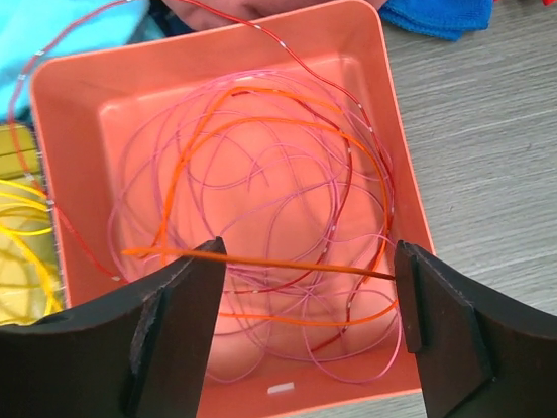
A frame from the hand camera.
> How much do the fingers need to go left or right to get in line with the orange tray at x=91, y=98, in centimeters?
For the orange tray at x=91, y=98: 13.6 cm left.
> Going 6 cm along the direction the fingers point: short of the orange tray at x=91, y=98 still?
Yes.
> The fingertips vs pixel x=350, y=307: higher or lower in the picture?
In the picture, the fingertips appear higher than pixel x=350, y=307.
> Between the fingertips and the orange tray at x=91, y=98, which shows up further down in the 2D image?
In the 2D image, the fingertips appear further down.
